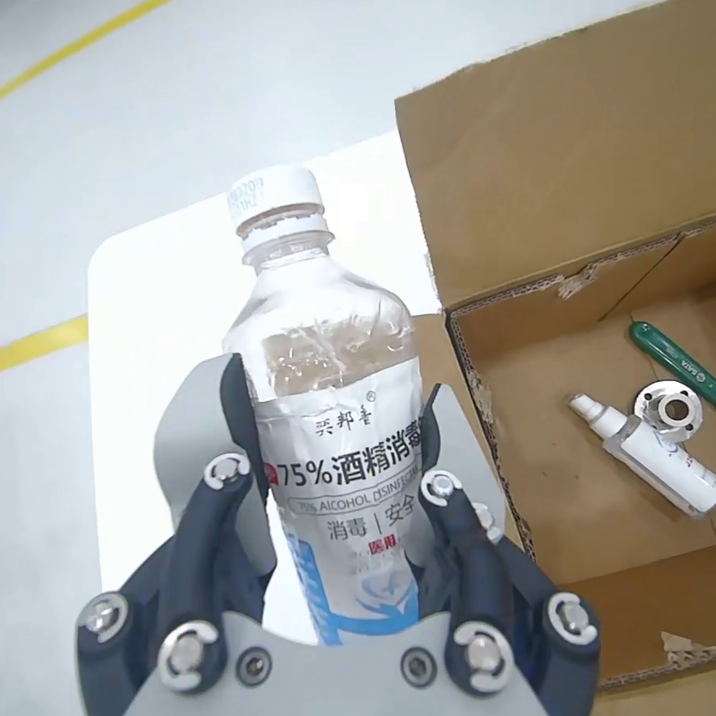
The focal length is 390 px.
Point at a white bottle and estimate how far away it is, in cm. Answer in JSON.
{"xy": [659, 462], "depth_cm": 30.9}
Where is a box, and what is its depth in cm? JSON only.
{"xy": [674, 165], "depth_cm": 19.5}
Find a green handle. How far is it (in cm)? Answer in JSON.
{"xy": [645, 335], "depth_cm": 34.9}
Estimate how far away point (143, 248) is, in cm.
52.8
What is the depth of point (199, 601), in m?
0.066
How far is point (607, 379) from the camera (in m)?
0.361
